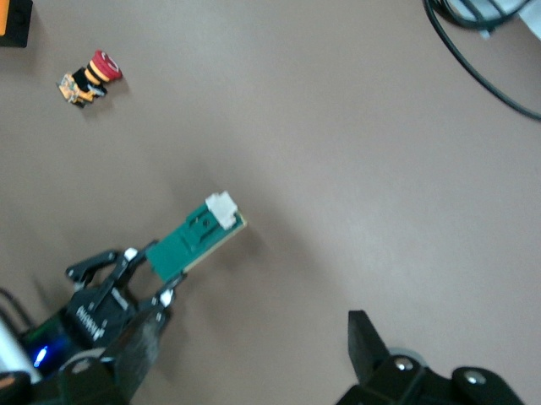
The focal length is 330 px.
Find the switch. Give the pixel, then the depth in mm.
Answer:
(194,240), 383 mm

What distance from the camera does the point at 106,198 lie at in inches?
17.14

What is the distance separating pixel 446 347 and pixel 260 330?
0.216m

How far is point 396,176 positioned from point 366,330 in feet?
0.968

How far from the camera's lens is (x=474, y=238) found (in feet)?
1.224

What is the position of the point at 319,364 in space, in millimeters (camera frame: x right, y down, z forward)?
(56, 193, 388)

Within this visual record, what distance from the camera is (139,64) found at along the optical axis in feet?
1.442

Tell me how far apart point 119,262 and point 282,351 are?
22.4 cm

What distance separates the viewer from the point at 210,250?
0.397 metres

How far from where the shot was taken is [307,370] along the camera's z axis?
15.36 inches

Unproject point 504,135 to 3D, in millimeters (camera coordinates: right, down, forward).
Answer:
(267, -79, 374)

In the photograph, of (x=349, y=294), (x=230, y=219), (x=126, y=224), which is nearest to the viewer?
(x=230, y=219)

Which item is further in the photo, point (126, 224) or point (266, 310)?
point (126, 224)

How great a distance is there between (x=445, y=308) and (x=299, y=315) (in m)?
0.169

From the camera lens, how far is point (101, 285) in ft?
1.243

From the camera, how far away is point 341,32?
40.5 centimetres

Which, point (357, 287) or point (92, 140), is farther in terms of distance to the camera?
point (92, 140)

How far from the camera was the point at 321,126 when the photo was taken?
0.403 metres
